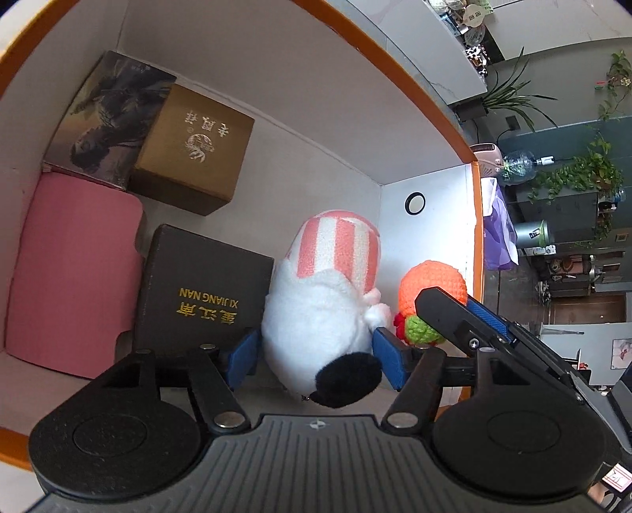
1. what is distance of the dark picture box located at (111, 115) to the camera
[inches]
4.3 inches
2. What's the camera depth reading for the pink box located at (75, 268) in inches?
4.0 inches
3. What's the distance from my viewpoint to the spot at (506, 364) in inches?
2.9 inches
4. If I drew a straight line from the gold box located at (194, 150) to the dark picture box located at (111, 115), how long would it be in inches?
2.1 inches
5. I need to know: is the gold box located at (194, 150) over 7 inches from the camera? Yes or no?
no
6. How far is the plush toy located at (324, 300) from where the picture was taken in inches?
5.2 inches
